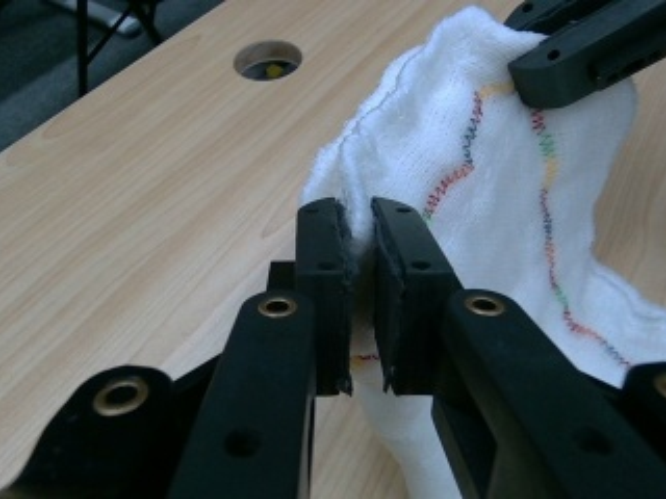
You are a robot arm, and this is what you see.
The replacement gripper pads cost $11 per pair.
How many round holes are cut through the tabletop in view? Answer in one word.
One
What's the distance between the cloth at column 465, row 156 and the point at column 544, row 248? Measure in inches.
2.6
Check whether the point at column 267, row 233 lies at a greater depth than the point at column 498, row 127.
Yes.
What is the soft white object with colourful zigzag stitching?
It is a piece of cloth, like a towel.
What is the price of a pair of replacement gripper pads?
A pair of replacement gripper pads costs $11.
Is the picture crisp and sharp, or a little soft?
A little soft
